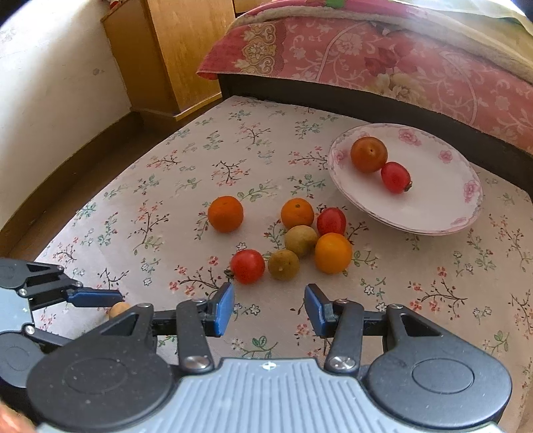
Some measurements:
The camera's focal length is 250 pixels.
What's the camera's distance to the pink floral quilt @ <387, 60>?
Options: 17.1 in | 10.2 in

10.2 in

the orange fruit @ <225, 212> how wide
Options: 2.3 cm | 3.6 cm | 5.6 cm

3.6 cm

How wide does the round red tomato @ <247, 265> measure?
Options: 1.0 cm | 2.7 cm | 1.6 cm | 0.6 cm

2.7 cm

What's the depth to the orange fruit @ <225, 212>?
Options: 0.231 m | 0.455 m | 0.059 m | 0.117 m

0.231 m

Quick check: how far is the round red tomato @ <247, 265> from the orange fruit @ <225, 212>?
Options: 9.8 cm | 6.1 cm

6.1 cm

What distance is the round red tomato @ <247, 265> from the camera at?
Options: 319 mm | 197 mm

197 mm

